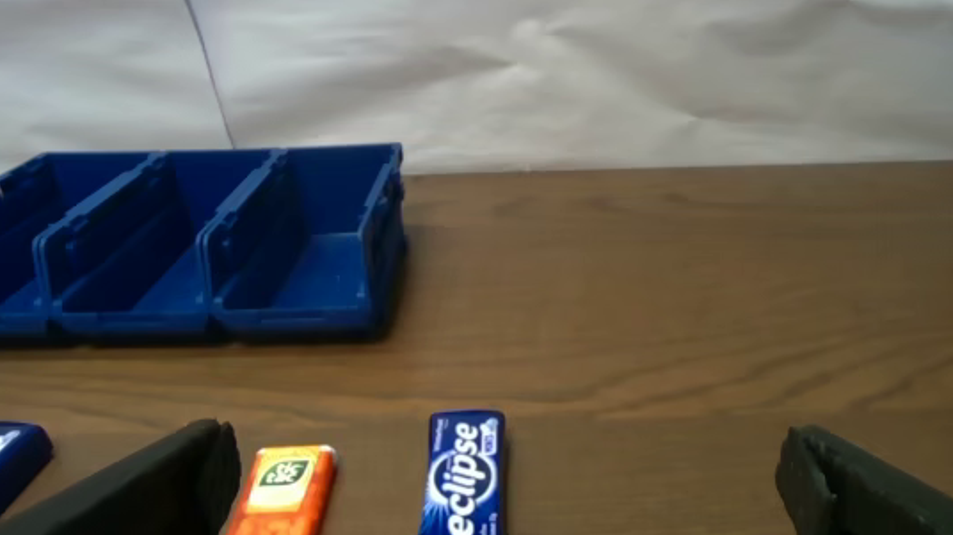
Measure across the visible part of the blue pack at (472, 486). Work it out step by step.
Actual span ≈ 3.5 cm
Edges: (425, 486), (504, 486)
Span in the image = 504 − 425 = 79 px
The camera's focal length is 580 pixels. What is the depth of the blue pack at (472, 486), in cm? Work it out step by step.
Distance from the camera = focal length × actual span / span in the image = 580 × 3.5 / 79 = 25.7 cm
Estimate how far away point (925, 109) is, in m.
0.577
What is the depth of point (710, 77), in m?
0.557
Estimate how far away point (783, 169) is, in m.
0.601
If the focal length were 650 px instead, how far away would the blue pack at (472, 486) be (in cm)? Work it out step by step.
Distance from the camera = focal length × actual span / span in the image = 650 × 3.5 / 79 = 28.8 cm
